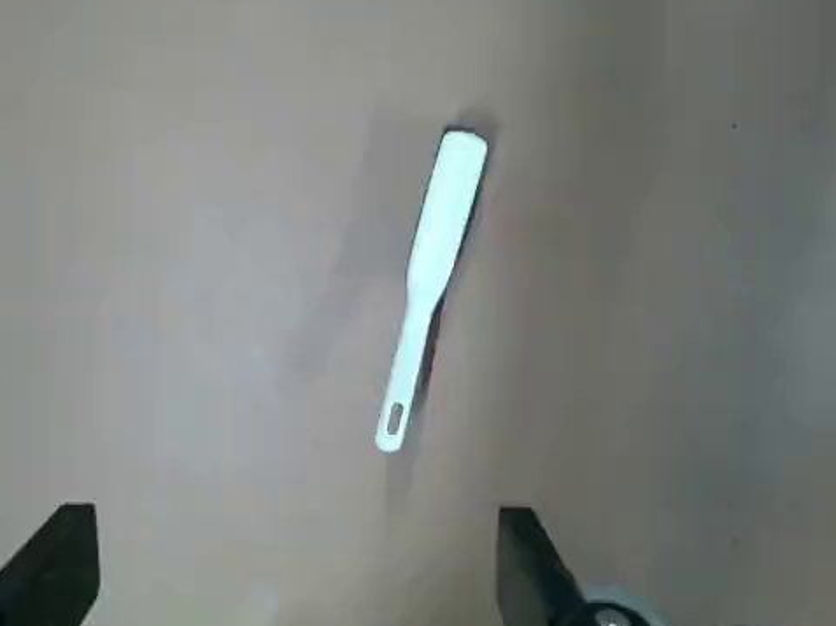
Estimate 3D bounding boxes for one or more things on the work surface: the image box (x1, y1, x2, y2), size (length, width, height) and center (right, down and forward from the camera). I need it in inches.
white plastic spatula: [375, 130, 487, 452], [10.6, 1.6, 3.0], [0.2, -0.9, 23.6] in

